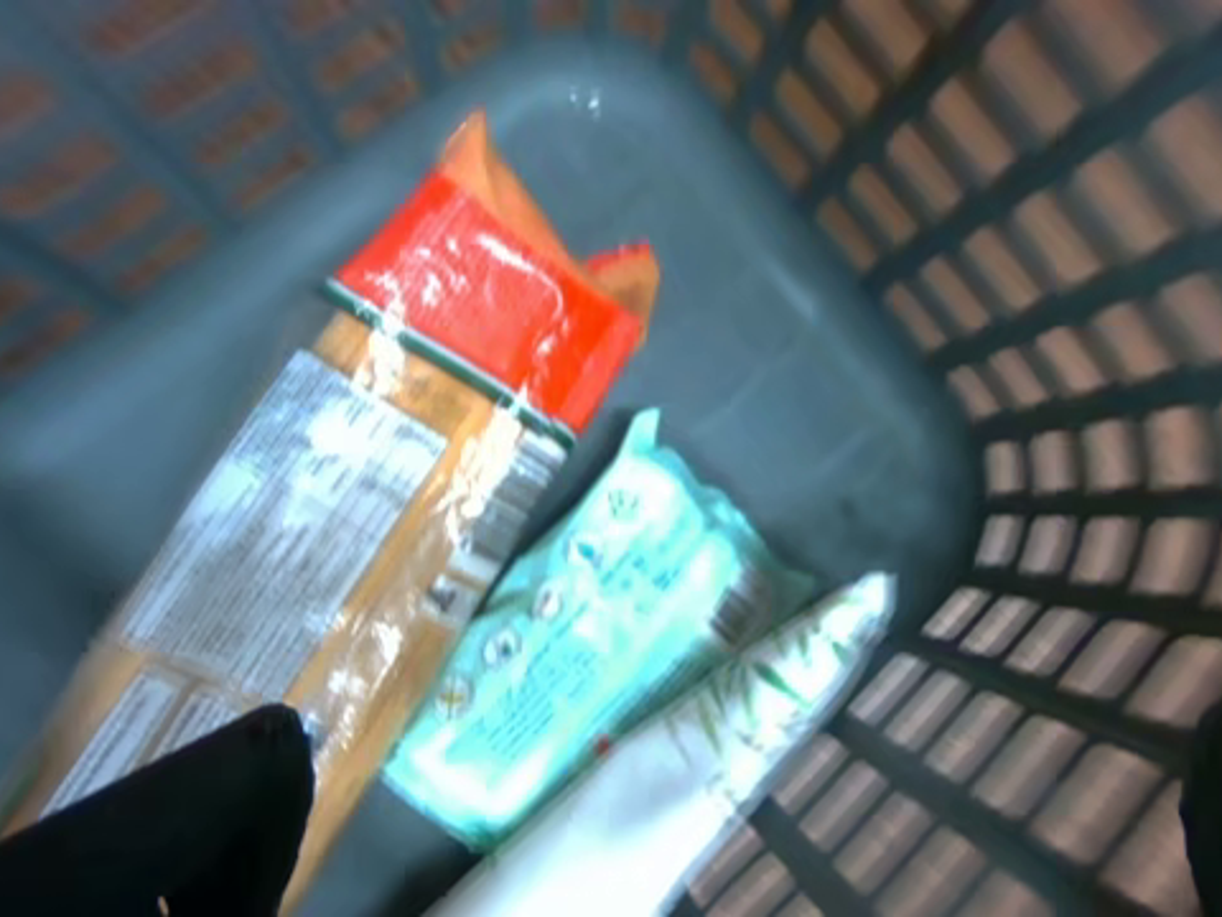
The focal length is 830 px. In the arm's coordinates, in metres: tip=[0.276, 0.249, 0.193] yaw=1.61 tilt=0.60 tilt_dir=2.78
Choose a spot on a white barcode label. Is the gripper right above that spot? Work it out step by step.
White barcode label: at (490, 538)
Spot straight below the gripper: (598, 621)
Error right in the picture ~ -0.031 m
Error up in the picture ~ 0.023 m
Picture right, in the arm's axes = (cos(yaw), sin(yaw)) = (cos(1.61), sin(1.61)) = (-0.039, 0.999)
Picture up, in the arm's axes = (-sin(yaw), cos(yaw)) = (-0.999, -0.039)
Move = error right * picture right + error up * picture up = -0.031 * (-0.039, 0.999) + 0.023 * (-0.999, -0.039) = (-0.022, -0.032) m
Goal = tip + move = (0.276, 0.249) + (-0.022, -0.032) = (0.254, 0.217) m
Distance to move = sqrt((-0.022)**2 + (-0.032)**2) = 0.039 m
Lined up (within 0.02 m)? 0.039 >= 0.02, so no
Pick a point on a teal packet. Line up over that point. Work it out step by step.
Teal packet: at (647, 587)
Spot straight below the gripper: (598, 621)
Error right in the picture ~ 0.013 m
Error up in the picture ~ 0.009 m
Picture right, in the arm's axes = (cos(yaw), sin(yaw)) = (cos(1.61), sin(1.61)) = (-0.039, 0.999)
Picture up, in the arm's axes = (-sin(yaw), cos(yaw)) = (-0.999, -0.039)
Move = error right * picture right + error up * picture up = 0.013 * (-0.039, 0.999) + 0.009 * (-0.999, -0.039) = (-0.009, 0.013) m
Goal = tip + move = (0.276, 0.249) + (-0.009, 0.013) = (0.267, 0.262) m
Distance to move = sqrt((-0.009)**2 + 0.013**2) = 0.016 m
Lined up before moving (within 0.02 m)? 0.016 < 0.02, so yes
